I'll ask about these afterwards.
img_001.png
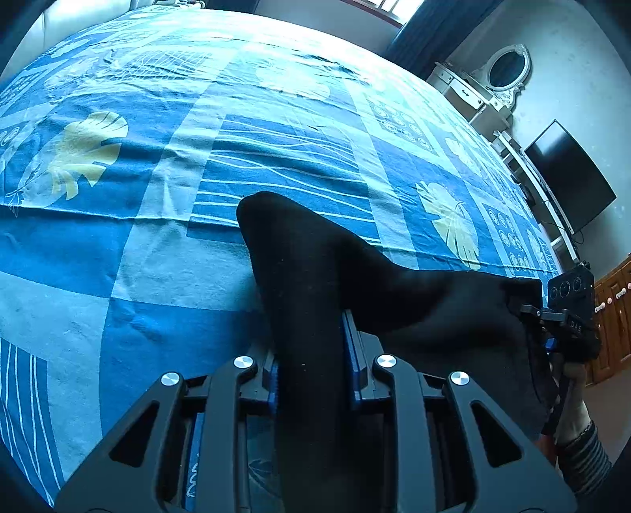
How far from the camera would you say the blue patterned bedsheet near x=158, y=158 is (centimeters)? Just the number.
15.0
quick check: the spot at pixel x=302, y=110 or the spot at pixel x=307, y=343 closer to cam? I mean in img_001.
spot at pixel x=307, y=343
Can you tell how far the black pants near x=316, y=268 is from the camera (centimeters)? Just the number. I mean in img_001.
10.2
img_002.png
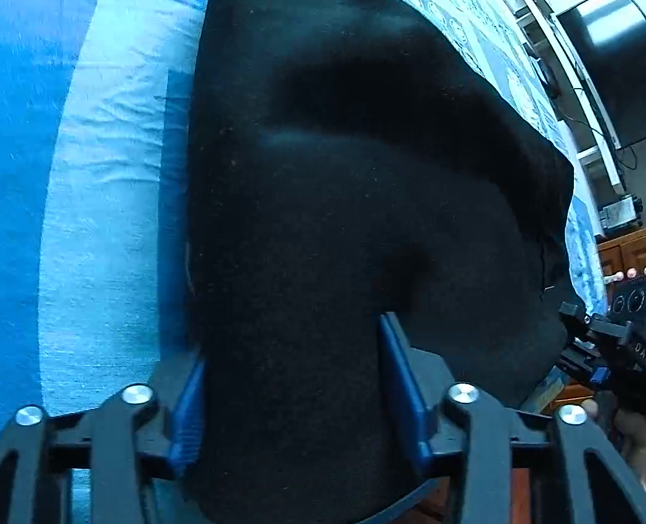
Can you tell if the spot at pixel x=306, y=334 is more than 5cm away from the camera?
Yep.
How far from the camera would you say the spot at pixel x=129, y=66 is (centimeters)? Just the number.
11.5
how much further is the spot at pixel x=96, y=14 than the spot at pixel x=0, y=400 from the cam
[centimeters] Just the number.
3.8
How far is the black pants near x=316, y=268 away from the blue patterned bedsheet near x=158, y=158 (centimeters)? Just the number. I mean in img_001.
15.5
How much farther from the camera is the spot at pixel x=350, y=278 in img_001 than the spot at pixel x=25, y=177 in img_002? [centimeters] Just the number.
4.2
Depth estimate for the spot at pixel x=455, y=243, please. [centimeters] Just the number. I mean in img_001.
24.8
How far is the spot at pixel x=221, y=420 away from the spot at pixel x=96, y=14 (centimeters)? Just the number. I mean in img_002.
15.6
